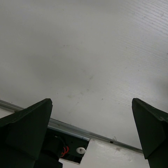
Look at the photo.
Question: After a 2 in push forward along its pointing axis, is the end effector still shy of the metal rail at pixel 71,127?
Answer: yes

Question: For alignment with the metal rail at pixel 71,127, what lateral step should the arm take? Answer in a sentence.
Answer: Taken left-right from the claw, the metal rail at pixel 71,127 is located 2.7 in left.

